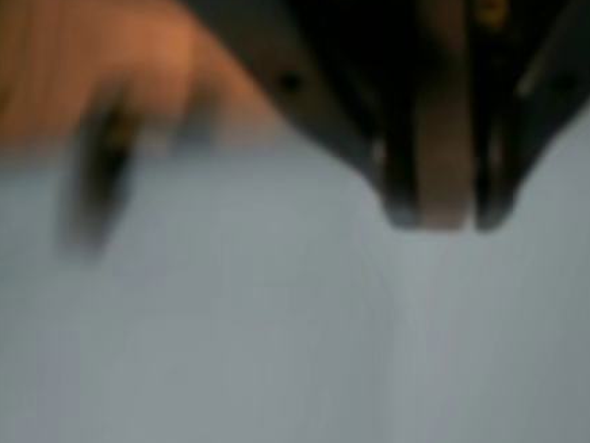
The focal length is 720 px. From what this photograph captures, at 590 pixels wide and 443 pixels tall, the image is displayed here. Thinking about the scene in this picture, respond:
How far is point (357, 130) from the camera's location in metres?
0.093

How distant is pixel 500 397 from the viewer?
0.681 ft

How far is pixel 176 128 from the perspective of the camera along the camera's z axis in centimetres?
32.8

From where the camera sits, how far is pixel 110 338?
0.356m

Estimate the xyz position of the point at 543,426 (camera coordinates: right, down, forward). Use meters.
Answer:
(0.067, 0.056, 0.197)

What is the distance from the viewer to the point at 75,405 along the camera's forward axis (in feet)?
1.216

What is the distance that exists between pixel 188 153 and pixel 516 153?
0.244m

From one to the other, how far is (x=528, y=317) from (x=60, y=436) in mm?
251

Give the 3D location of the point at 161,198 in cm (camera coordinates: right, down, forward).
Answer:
(-5.7, -1.1, 33.2)

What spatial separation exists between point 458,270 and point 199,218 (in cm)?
13.0

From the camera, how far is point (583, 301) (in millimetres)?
193

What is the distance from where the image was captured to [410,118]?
3.75 inches

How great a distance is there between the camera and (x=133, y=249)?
34.6 centimetres

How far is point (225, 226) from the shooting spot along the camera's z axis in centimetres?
30.5

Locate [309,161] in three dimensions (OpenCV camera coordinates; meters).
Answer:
(0.005, -0.022, 0.270)

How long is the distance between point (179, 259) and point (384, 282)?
0.113 m
